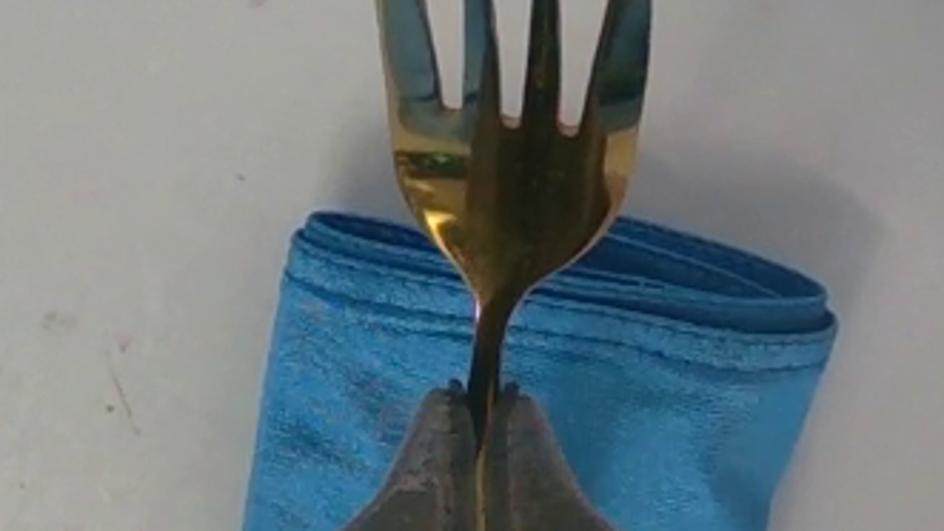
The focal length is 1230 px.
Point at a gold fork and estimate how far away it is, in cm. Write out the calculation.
Pixel: (514, 184)
Opposite edges: (394, 161), (631, 161)
Size in pixels = 631 − 394 = 237 px
Physical size ≈ 2.7 cm
Distance from the camera = focal length × physical size ÷ size in pixels = 1230 × 2.7 ÷ 237 = 14.0 cm
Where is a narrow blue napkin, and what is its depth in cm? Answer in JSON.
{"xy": [674, 335], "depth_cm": 20.0}
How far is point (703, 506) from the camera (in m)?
0.21
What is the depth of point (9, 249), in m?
0.20
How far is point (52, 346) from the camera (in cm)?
20.7
